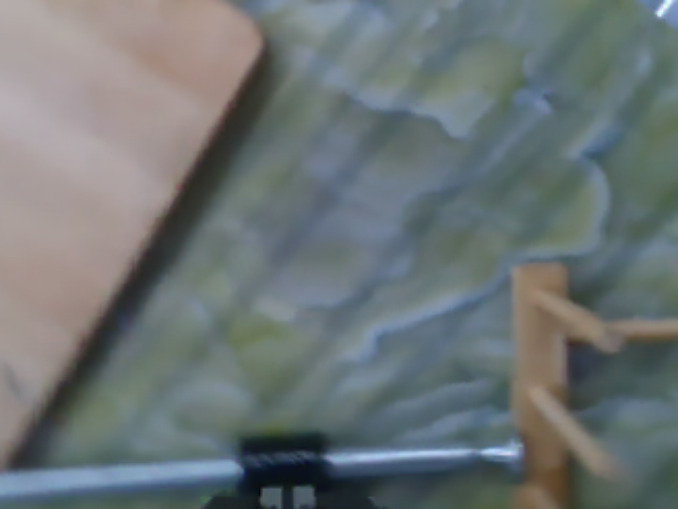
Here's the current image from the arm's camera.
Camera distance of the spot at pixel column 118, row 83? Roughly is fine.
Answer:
40 cm
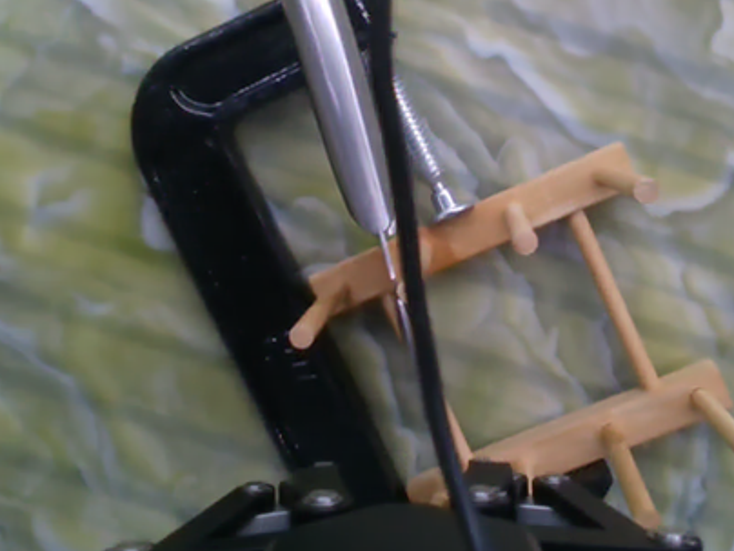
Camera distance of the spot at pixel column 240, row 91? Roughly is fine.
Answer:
38 cm
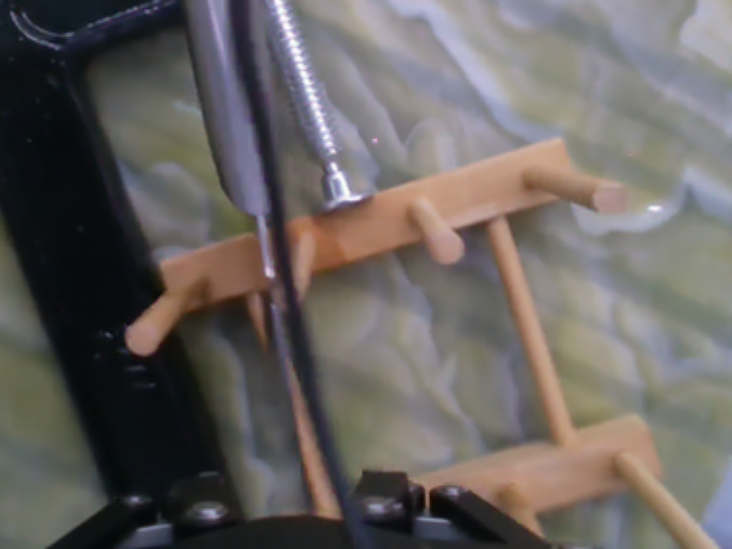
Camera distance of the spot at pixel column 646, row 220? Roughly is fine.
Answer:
35 cm
